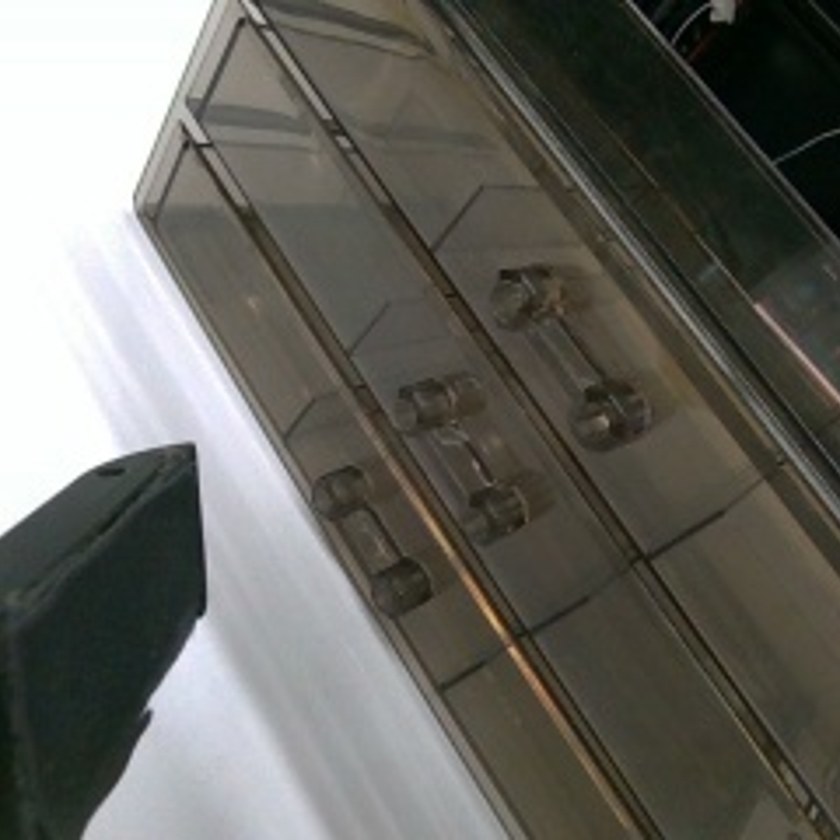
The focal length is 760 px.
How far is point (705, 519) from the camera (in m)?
0.13
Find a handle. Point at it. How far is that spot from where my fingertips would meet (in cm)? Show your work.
Where the fingertips would meet: at (521, 464), depth ~ 11.2 cm
Handle: at (607, 411), depth ~ 12.6 cm
Forward = object depth - fingertip depth = 12.6 - 11.2 = 1.4 cm
Right of the fingertips ~ 1.5 cm
Down from the fingertips ~ -0.8 cm
Straight-line distance = sqrt(forward**2 + right**2 + down**2) = sqrt(1.4**2 + 1.5**2 + (-0.8)**2) = 2.2 cm
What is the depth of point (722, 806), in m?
0.14
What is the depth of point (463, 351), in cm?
15.1
